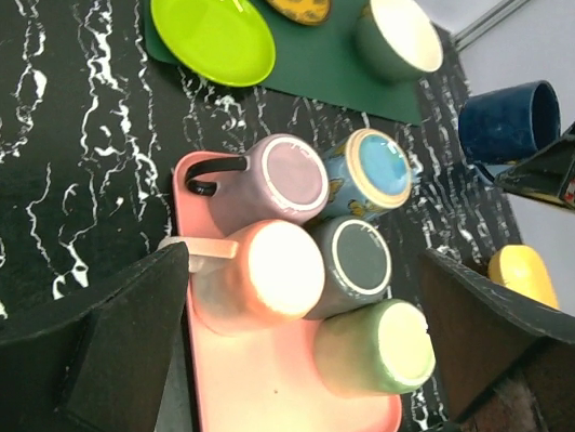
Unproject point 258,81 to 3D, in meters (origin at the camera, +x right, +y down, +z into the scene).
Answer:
(-0.032, -0.154, 0.482)

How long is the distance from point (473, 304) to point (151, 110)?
1.260ft

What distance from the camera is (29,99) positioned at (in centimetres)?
35.7

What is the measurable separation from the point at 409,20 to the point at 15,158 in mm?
588

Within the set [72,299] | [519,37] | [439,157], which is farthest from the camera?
[519,37]

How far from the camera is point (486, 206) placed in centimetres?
71.8

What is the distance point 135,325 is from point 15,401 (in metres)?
0.04

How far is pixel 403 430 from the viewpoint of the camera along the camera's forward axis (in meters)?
0.45

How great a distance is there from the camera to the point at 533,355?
0.07 meters

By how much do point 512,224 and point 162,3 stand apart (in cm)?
66.9

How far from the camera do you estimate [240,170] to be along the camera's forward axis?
362 mm

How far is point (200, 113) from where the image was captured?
0.45m

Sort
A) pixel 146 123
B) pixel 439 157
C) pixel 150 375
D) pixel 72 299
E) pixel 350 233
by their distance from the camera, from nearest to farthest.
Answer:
pixel 72 299 → pixel 150 375 → pixel 350 233 → pixel 146 123 → pixel 439 157

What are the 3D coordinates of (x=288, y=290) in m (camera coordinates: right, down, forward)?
(0.001, 0.056, 0.321)

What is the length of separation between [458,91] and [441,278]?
2.603 ft

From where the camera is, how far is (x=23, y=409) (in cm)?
6.6

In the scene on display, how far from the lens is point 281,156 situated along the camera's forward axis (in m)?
0.37

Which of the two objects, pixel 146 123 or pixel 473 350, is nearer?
pixel 473 350

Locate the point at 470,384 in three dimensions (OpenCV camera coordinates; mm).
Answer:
(45, 42, 102)

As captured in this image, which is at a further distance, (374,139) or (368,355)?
(374,139)

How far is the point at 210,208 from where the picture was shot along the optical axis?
1.341ft

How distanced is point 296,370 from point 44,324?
1.159 ft

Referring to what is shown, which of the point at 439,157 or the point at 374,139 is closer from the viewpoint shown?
the point at 374,139
